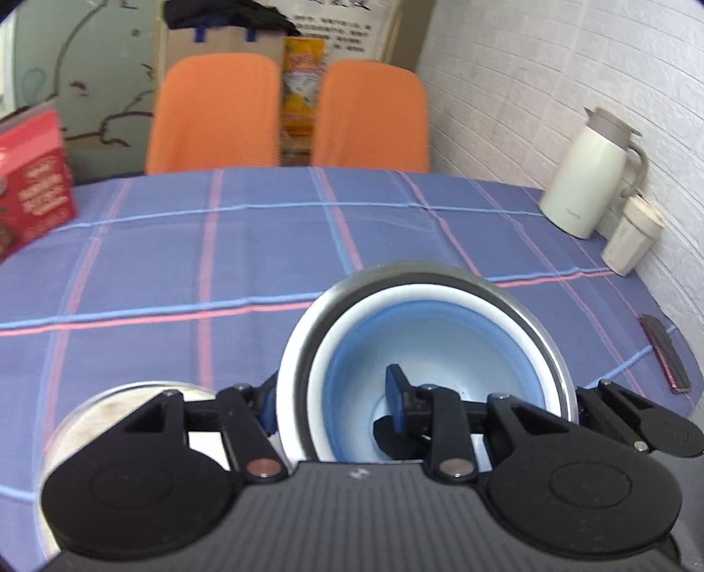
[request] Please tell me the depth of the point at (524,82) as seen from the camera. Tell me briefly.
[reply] The camera is 27.0 inches from the point at (524,82).
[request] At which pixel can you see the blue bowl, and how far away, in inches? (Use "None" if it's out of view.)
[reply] (440,343), 6.0 inches
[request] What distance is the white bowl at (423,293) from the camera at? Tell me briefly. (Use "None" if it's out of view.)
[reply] It's about 5.7 inches away.
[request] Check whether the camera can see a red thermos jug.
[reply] no
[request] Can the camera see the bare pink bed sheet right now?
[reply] no
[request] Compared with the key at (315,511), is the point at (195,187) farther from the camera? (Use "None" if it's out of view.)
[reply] None
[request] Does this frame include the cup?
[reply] yes
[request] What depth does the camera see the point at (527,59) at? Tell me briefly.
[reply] Somewhere near 25.5 inches.
